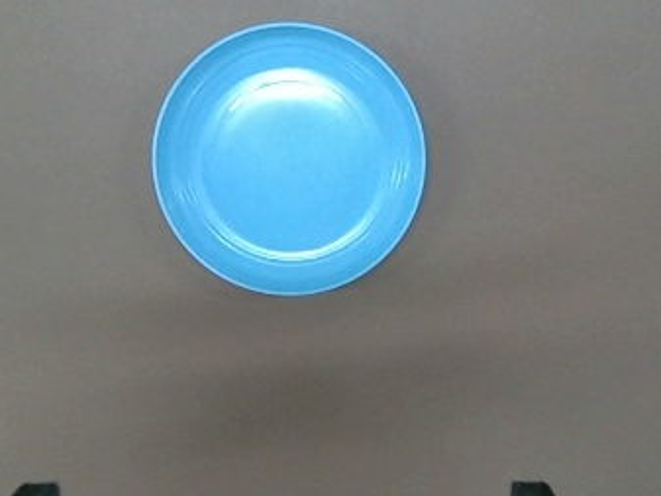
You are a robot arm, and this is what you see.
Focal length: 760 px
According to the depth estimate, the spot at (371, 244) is 22.3 inches from the camera.
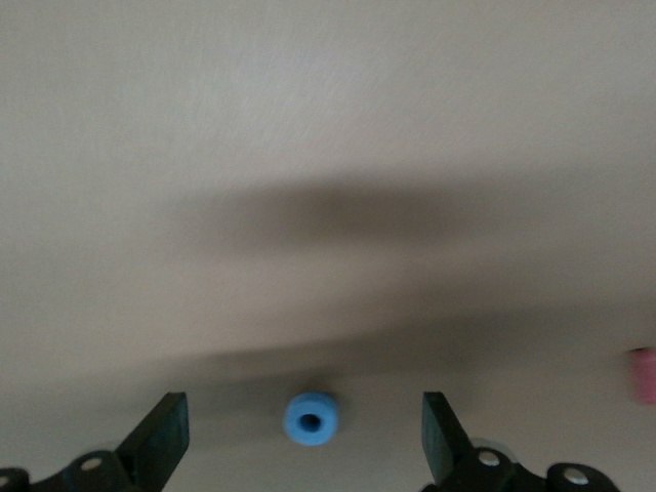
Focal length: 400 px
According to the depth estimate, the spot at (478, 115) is 6.3 inches from the camera.
